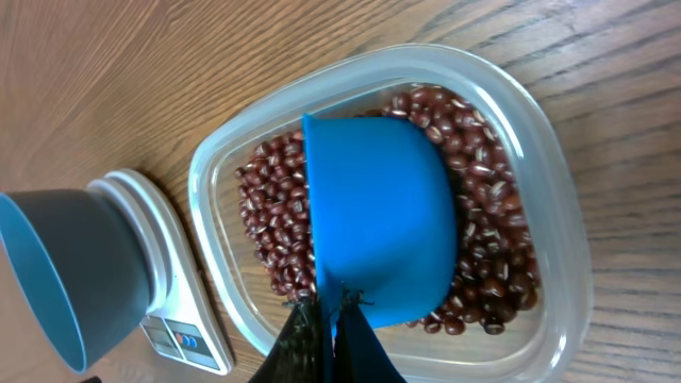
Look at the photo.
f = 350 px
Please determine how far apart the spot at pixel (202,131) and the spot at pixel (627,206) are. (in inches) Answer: 10.5
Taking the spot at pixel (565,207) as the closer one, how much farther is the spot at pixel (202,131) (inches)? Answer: 7.4
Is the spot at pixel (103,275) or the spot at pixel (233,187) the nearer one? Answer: spot at pixel (233,187)
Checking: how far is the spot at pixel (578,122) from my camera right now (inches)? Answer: 5.3
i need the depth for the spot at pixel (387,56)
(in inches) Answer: 3.8
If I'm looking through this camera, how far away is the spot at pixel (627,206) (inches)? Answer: 5.2
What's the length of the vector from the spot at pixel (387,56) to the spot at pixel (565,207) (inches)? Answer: 2.4
